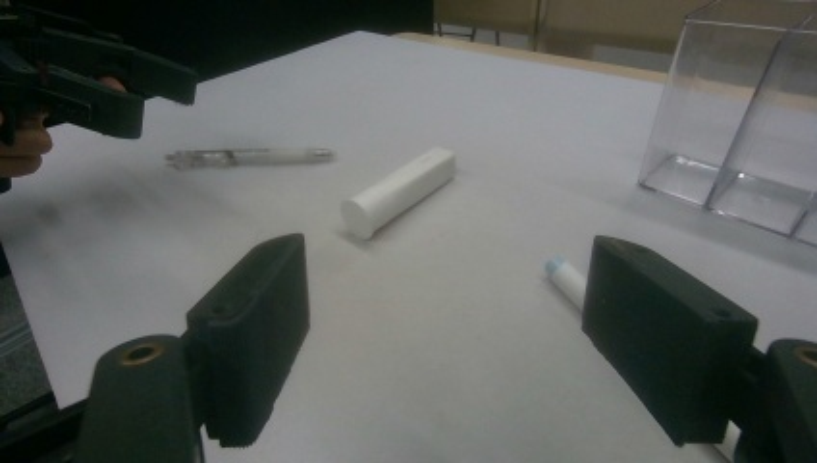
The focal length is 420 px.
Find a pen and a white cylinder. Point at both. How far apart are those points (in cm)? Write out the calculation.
Pen: at (263, 157), depth ≈ 34.2 cm
White cylinder: at (413, 182), depth ≈ 26.8 cm
Difference in the image plane ≈ 12.5 cm
Depth difference = 34.2 − 26.8 = 7.4 cm
Distance = √(difference in the image plane² + depth difference²) = √(12.5² + 7.4²) = 14.5 cm
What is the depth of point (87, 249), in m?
0.269
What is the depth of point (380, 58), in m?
0.538
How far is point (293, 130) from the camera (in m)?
0.392
